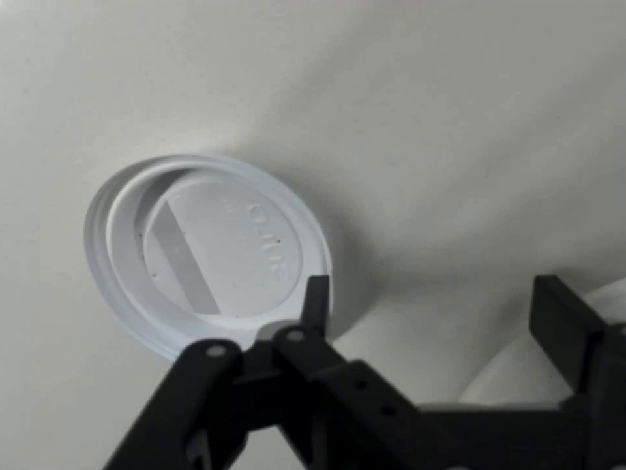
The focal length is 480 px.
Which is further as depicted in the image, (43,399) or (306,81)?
(43,399)

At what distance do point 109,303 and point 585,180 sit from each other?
0.625 feet

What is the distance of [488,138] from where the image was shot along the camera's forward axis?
0.498 feet

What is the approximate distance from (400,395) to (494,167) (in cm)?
9.5

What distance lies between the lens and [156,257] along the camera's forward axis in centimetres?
20.1

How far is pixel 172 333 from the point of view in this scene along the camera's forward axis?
0.712 ft

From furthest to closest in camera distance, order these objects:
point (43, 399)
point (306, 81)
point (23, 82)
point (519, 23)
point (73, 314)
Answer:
point (43, 399), point (73, 314), point (23, 82), point (306, 81), point (519, 23)

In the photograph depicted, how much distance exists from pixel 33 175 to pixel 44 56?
0.157 feet

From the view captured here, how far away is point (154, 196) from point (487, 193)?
123 millimetres

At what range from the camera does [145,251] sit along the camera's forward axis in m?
0.201

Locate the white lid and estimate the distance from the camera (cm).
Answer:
(222, 242), 19.1 cm

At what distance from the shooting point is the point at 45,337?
23.7 centimetres

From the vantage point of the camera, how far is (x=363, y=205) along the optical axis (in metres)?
0.172

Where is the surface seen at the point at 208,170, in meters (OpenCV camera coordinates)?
(-0.038, -0.023, 0.178)

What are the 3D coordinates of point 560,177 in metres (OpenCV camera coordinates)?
(0.082, -0.019, 0.153)

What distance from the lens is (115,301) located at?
8.37 inches

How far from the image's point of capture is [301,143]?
0.166 m

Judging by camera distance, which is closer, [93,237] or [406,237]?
[406,237]
